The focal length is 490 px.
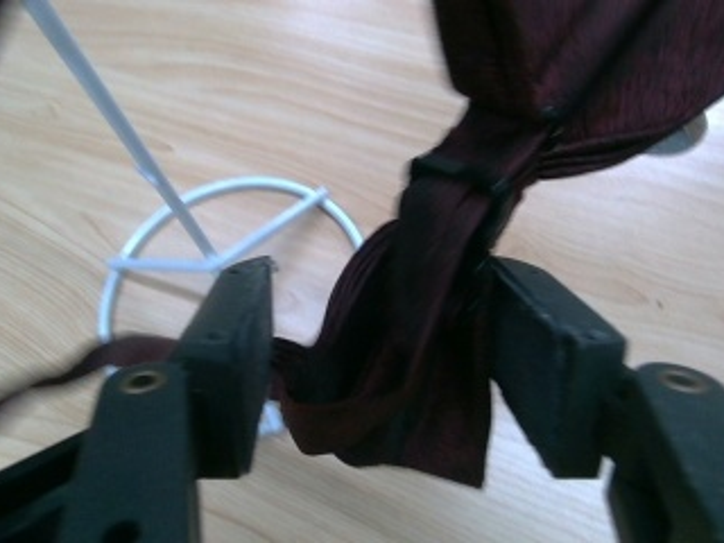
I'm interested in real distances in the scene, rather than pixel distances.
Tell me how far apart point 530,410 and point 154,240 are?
22.7 centimetres

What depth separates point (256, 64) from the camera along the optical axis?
0.311 metres

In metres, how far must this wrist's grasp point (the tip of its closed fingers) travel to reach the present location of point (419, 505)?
0.120

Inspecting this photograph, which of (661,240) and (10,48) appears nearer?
(661,240)

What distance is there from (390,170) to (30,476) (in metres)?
0.226

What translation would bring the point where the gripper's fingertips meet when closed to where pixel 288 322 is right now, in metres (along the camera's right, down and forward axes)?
(-0.039, 0.018, 0.118)

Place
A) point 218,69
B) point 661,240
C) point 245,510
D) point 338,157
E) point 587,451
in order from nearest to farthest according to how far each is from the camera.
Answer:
point 587,451 → point 245,510 → point 661,240 → point 338,157 → point 218,69

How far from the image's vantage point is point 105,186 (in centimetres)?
28.1

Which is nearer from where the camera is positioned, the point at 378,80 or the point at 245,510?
the point at 245,510

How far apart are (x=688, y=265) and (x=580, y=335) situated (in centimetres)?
18.9

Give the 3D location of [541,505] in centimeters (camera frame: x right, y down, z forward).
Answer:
(6.8, 8.9, 19.0)

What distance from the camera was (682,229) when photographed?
0.231 metres

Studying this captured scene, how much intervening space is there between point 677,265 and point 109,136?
12.49 inches

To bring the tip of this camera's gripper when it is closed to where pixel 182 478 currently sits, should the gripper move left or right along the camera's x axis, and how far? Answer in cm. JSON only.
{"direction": "left", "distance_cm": 2.3}

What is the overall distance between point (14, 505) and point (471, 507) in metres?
0.170

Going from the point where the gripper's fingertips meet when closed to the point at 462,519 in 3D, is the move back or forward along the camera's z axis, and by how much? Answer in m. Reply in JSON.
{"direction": "forward", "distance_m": 0.078}

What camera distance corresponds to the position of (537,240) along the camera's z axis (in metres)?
0.236

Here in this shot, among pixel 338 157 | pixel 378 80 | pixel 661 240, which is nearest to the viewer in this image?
pixel 661 240

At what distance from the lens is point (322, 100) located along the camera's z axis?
29.0cm

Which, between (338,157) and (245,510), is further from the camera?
(338,157)

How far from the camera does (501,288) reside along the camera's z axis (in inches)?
3.66

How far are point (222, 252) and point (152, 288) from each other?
0.130 feet

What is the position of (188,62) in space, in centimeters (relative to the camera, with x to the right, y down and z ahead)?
(-11.5, -13.9, 31.9)

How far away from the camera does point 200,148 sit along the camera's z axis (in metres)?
0.285

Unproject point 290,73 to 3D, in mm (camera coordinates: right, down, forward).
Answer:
(-45, -123, 304)

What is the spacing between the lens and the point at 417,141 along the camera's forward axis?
0.886ft

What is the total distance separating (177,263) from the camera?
24.8cm
